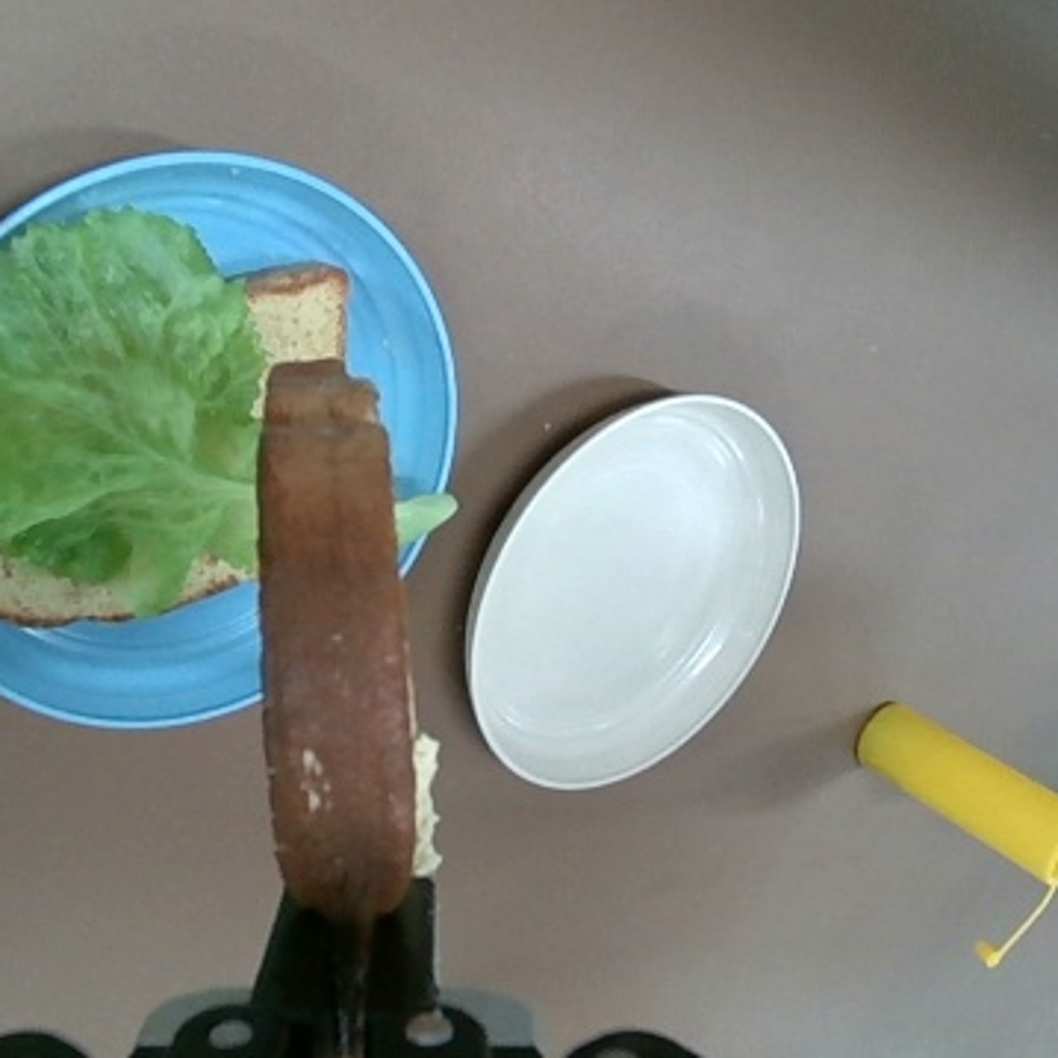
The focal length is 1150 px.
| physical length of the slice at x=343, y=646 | 81 mm |
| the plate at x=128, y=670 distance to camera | 403 mm |
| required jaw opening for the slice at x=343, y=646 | 17 mm |
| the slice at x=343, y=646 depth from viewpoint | 136 mm |
